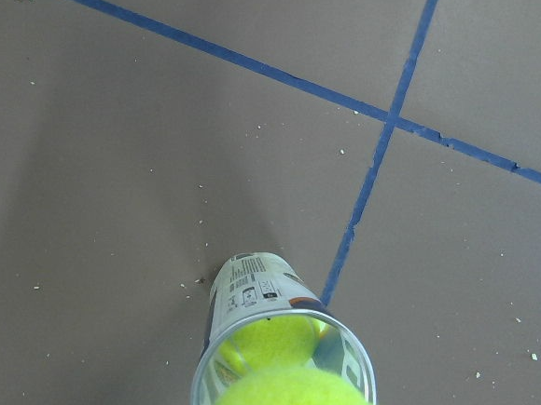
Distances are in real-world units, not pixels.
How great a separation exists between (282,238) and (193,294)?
93mm

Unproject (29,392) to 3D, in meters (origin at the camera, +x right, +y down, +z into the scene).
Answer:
(-0.210, 0.166, 0.372)

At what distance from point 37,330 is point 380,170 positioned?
334 millimetres

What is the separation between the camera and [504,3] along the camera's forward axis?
405mm

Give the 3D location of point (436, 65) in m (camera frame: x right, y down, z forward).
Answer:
(0.152, -0.126, 0.400)

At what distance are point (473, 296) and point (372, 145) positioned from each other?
169 mm

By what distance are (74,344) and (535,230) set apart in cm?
43.3

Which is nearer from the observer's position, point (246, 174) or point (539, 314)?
point (246, 174)

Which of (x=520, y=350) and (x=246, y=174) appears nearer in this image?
(x=246, y=174)

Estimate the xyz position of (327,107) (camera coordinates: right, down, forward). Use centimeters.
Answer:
(5.2, -8.6, 39.2)

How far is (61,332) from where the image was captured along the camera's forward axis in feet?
1.23

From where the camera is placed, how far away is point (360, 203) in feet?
1.30

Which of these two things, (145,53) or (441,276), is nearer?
(145,53)

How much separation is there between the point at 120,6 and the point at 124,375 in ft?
1.06

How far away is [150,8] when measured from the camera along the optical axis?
1.235 feet

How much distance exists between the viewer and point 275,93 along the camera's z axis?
15.24 inches

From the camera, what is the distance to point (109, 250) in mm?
377

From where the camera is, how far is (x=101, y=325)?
377 mm

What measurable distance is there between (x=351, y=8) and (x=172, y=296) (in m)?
0.30

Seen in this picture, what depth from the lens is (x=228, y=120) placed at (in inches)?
15.11

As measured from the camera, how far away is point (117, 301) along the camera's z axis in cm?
37.8
